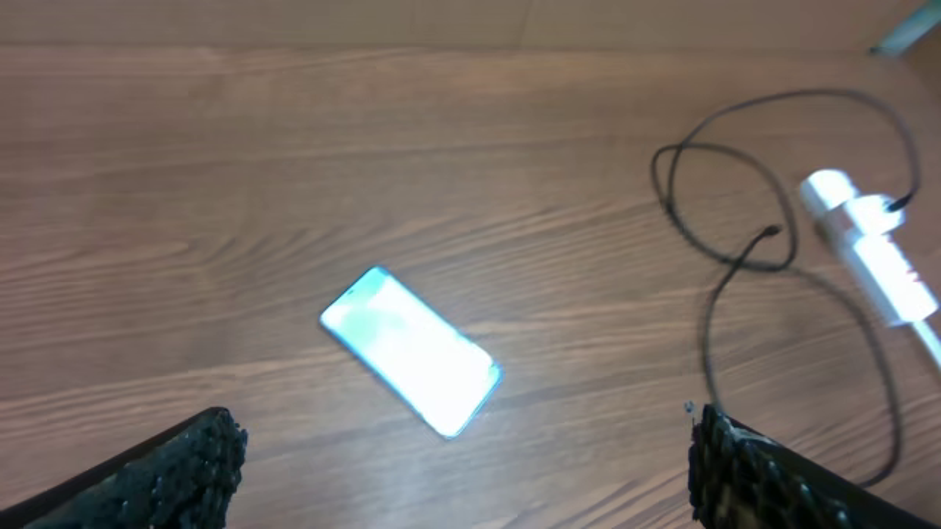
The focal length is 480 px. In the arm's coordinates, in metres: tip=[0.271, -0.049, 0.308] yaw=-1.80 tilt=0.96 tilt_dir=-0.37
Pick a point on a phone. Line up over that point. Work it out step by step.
Phone: at (430, 362)
Going straight down, the gripper lands at: (383, 496)
Gap right in the picture ≈ 0.030 m
Gap up in the picture ≈ 0.108 m
Picture right, in the arm's axes = (cos(yaw), sin(yaw)) = (cos(-1.80), sin(-1.80)) = (-0.227, -0.974)
Picture up, in the arm's axes = (-sin(yaw), cos(yaw)) = (0.974, -0.227)
Move = gap right × picture right + gap up × picture up = 0.030 × (-0.227, -0.974) + 0.108 × (0.974, -0.227) = (0.098, -0.054) m
Goal = tip + move = (0.271, -0.049) + (0.098, -0.054) = (0.369, -0.103) m
Distance to move = √(0.098² + (-0.054)²) = 0.112 m
Lined up before the move (within 0.02 m)? 0.112 ≥ 0.02, so no
